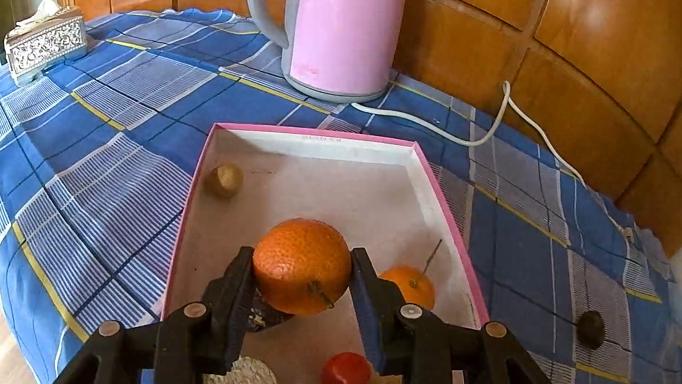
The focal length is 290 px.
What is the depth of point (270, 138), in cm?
25.3
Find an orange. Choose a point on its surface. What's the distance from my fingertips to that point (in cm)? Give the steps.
Where the fingertips would meet: pixel (300, 253), depth: about 13.1 cm
Orange: pixel (302, 261), depth: about 9.8 cm
Forward = object depth - fingertip depth = 9.8 - 13.1 = -3.3 cm
Right of the fingertips: about 0.1 cm
Down from the fingertips: about -0.6 cm
Distance = sqrt(forward^2 + right^2 + down^2) = sqrt((-3.3)^2 + 0.1^2 + (-0.6)^2) = 3.4 cm
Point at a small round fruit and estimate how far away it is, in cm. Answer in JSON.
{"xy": [346, 373], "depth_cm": 12.2}
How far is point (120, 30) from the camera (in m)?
0.506
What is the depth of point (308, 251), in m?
0.100
